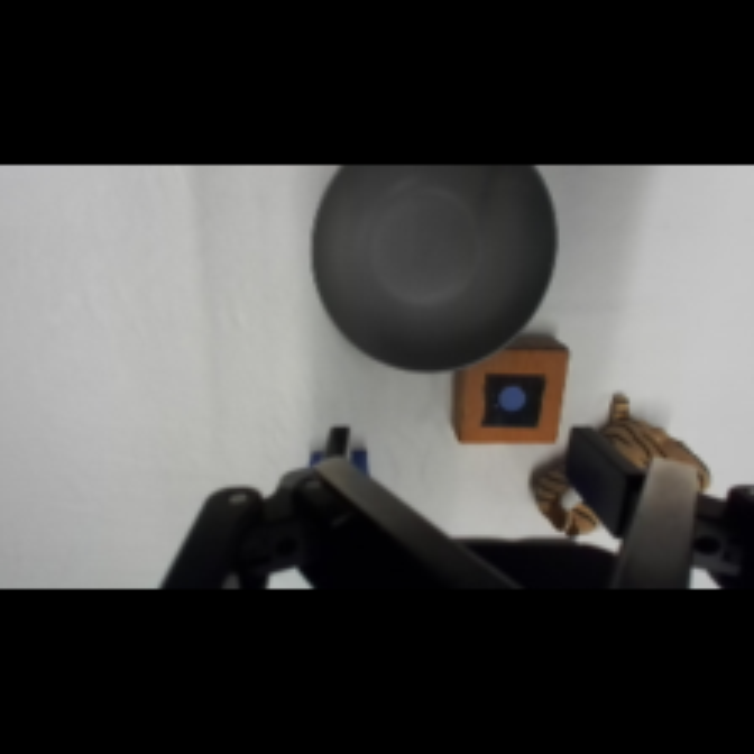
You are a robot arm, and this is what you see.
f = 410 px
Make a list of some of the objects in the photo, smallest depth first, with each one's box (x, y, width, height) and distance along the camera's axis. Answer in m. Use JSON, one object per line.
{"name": "orange wooden box", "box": [454, 337, 115, 107], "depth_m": 0.345}
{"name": "dark gray bowl", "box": [313, 165, 246, 209], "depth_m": 0.358}
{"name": "small blue object", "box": [498, 387, 30, 27], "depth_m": 0.358}
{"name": "striped tiger plush toy", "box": [532, 394, 178, 145], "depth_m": 0.363}
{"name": "small blue object", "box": [310, 451, 60, 27], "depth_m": 0.404}

